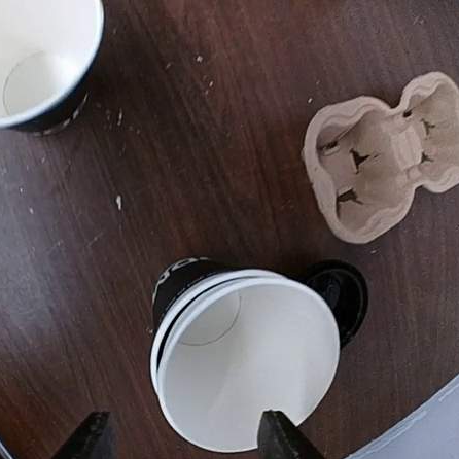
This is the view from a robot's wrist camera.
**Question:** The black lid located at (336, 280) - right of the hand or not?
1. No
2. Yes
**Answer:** 2

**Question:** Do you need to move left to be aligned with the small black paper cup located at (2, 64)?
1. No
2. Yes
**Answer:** 2

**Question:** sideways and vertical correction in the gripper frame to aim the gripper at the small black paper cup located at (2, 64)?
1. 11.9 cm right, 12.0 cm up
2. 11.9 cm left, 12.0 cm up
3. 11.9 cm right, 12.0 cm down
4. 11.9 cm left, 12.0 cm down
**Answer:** 2

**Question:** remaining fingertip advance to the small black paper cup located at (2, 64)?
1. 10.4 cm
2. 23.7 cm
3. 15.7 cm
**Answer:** 3

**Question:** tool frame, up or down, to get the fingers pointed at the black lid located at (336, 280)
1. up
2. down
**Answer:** 2

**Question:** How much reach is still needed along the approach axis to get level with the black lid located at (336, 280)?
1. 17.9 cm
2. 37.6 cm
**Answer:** 1

